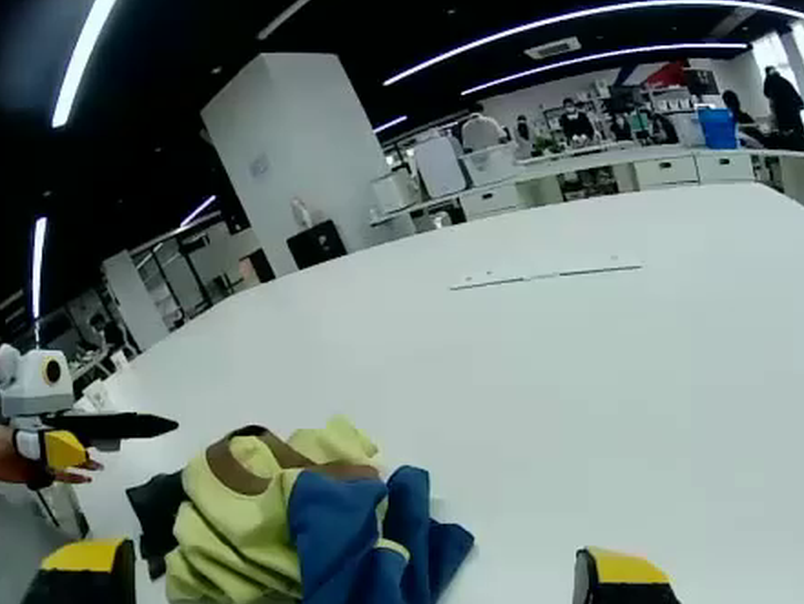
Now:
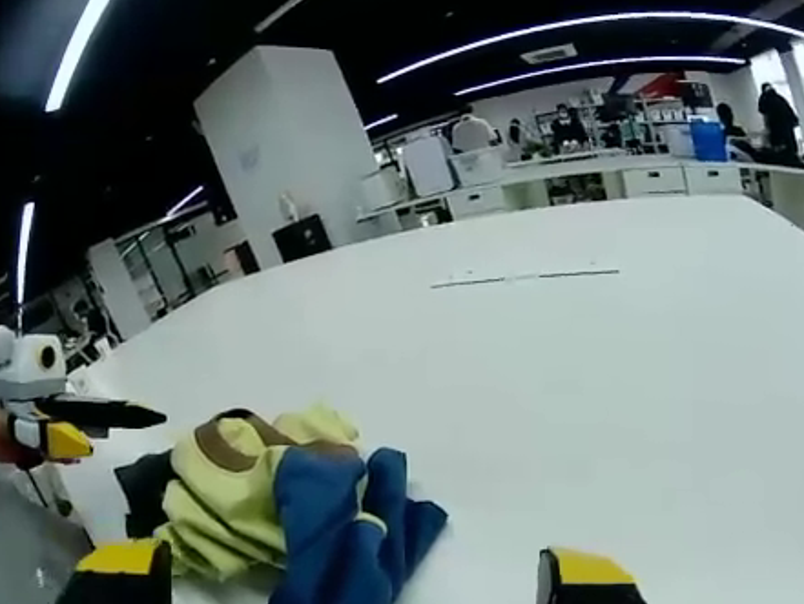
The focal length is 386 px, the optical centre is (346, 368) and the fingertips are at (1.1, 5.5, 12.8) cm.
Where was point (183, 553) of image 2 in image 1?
[195, 580]
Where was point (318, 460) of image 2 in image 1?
[336, 483]
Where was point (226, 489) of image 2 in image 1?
[239, 515]
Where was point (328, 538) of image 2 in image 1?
[346, 567]
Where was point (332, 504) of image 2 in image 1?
[351, 530]
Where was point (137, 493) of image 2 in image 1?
[149, 515]
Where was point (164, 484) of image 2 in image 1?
[176, 506]
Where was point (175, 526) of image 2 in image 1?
[186, 551]
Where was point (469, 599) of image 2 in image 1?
out of view
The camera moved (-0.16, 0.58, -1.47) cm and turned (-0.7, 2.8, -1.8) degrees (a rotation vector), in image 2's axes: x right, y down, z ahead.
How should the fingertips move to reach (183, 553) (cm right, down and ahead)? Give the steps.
Match in image 1: (195, 580)
Lens distortion: too large to triangulate
Depth ≈ 21.4 cm
Right of the camera ≈ -10.6 cm
Down from the camera ≈ 12.0 cm
From the fingertips = (right, down, depth) - fingertips = (-10.6, 12.0, 21.4) - (1.1, 5.5, 12.8) = (-11.7, 6.5, 8.6) cm
Between the fingers? no
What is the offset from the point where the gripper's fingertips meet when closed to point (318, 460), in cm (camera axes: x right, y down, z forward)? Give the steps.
Match in image 1: (336, 483)
Lens distortion: small
Corrected for the turn = (336, 483) rotated by (0.7, -2.8, 1.8) degrees = (314, 478)
Parallax in y = 478 - 460 = 18 px
Pixels from centre = 478 - 368 = 110 px
Depth = (focal length * move down - pixels from centre * move ahead) / parallax = (386 * 0.58 - 110 * (-1.47)) / 18 = (223.88 - (-161.7)) / 18 = 385.58 / 18 = 21.4 cm
Right of the camera = (x - centre x) * depth / focal length = (318 - 346) * 21.4 / 386 = -1.6 cm
Down from the camera = (y - centre y) * depth / focal length = (460 - 368) * 21.4 / 386 = 5.1 cm
From the fingertips = (right, down, depth) - fingertips = (-1.6, 5.1, 21.4) - (1.1, 5.5, 12.8) = (-2.7, -0.4, 8.6) cm
Between the fingers? no
